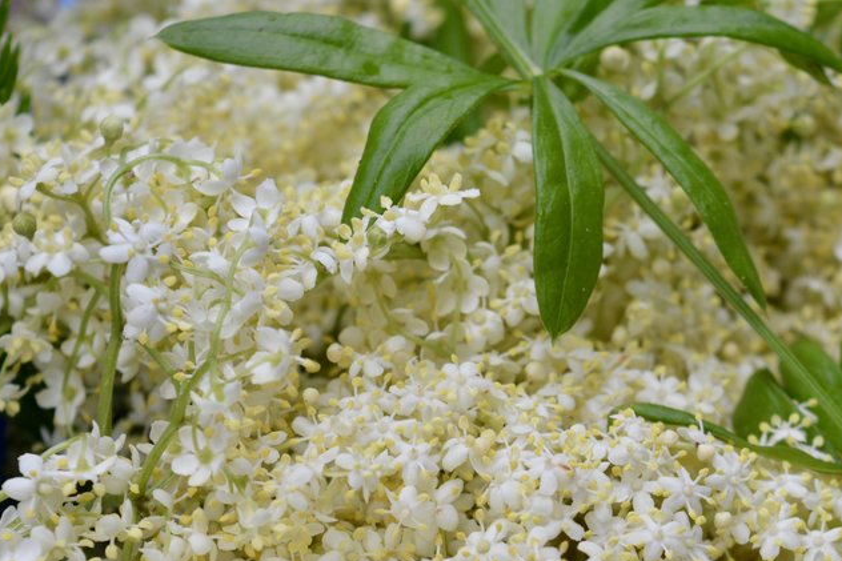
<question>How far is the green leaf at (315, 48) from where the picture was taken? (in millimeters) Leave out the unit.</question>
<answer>183</answer>
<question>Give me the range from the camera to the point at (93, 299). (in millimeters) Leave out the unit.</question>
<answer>177</answer>
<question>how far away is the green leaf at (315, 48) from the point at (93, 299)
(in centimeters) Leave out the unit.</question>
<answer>3.3</answer>
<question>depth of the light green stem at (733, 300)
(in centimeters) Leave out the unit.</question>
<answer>18.4</answer>
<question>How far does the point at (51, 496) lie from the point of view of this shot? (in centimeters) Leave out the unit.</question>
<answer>16.5</answer>
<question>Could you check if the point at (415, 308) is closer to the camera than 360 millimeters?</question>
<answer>Yes</answer>
